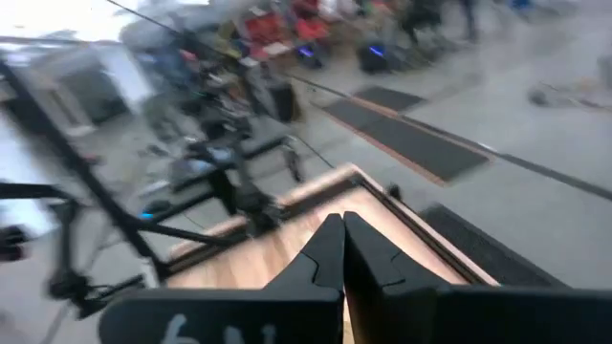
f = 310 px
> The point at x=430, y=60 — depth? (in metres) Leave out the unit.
4.97
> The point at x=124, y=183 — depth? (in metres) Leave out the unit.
3.42
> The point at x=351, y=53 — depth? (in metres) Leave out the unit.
5.42
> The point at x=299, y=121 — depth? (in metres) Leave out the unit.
4.80
